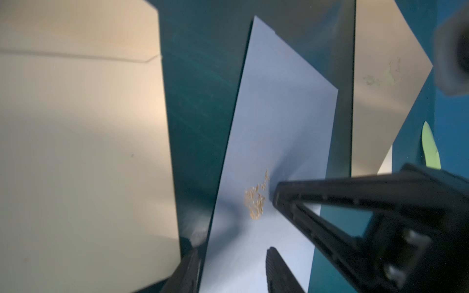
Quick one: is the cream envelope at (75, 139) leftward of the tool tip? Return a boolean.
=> True
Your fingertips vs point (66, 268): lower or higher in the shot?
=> Higher.
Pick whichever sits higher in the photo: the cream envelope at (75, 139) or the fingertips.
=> The cream envelope at (75, 139).
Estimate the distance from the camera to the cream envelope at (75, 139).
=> About 0.068 m.
